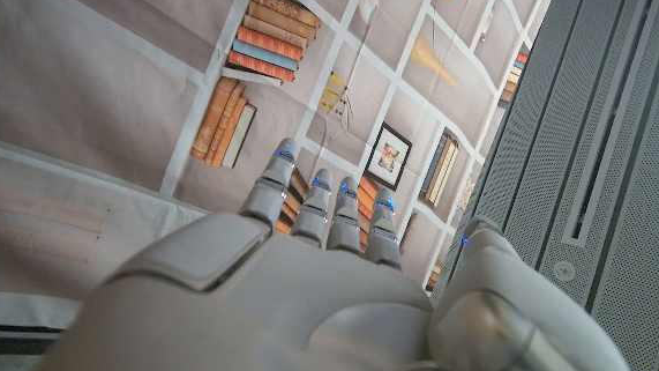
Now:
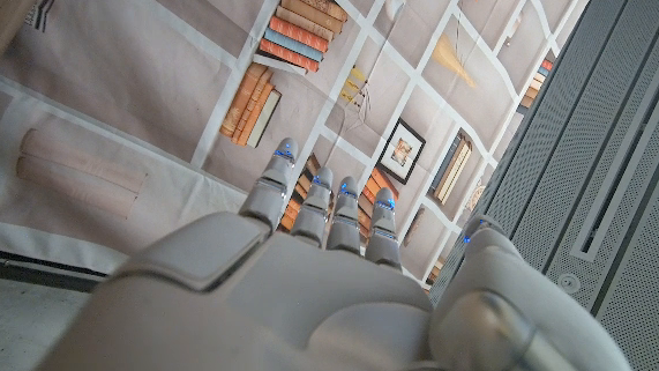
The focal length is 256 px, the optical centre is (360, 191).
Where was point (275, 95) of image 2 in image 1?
[249, 110]
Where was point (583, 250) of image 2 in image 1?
[573, 236]
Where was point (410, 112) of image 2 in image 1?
[393, 116]
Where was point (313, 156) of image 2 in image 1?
[296, 171]
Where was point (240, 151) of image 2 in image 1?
[216, 174]
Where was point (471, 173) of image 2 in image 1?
[460, 172]
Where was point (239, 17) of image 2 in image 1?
[203, 30]
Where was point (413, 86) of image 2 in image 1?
[395, 88]
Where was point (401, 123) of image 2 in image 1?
[385, 127]
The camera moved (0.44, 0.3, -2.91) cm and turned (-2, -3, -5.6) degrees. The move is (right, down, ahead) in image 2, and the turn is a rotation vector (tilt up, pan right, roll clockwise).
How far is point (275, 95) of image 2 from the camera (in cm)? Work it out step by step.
Match in image 1: (249, 110)
Lens distortion: small, but non-square pixels can throw off triangulation
Estimated depth ≈ 46.1 cm
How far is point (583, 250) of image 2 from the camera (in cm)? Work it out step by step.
Match in image 1: (573, 236)
Lens distortion: small
Corrected for the turn = (573, 236) rotated by (2, 3, 5.6) degrees = (590, 251)
Shift in x = 590 − 583 = 7 px, too small to triangulate
Estimated depth ≈ 107.2 cm
